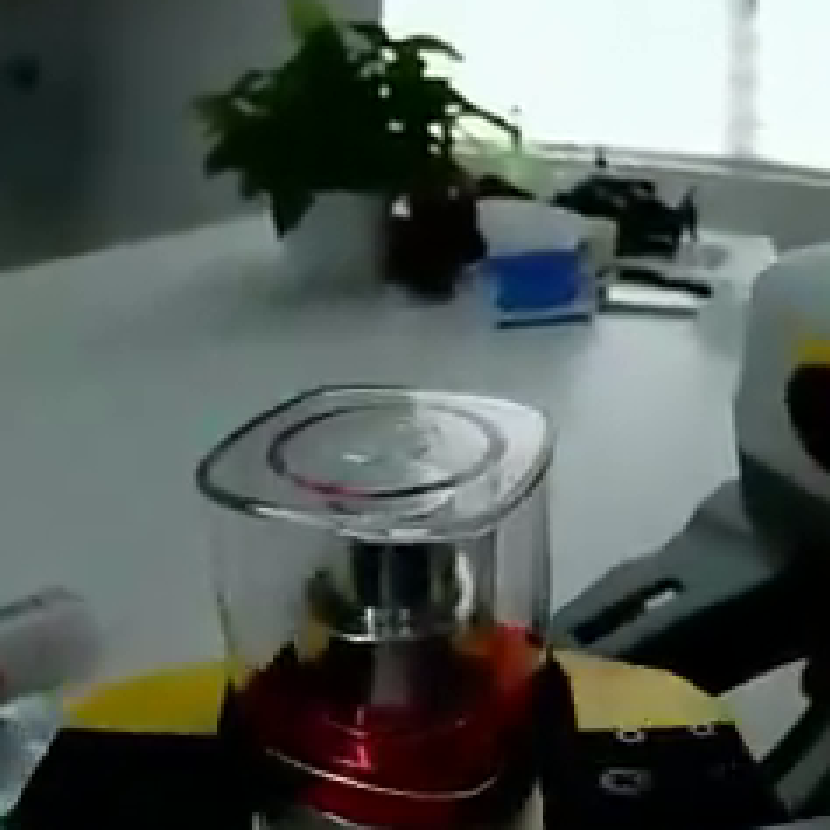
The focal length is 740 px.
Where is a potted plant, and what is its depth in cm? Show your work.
Position in the image: (344, 134)
Edge pixels: (280, 65), (439, 224)
Apparent size = √((439 - 280)² + (224 - 65)²) = 225 px
Actual size ≈ 29.2 cm
Depth = focal length · actual size / apparent size = 740 · 29.2 / 225 = 96.0 cm
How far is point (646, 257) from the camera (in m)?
1.15
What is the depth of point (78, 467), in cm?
44.9
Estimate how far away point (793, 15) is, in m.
1.80
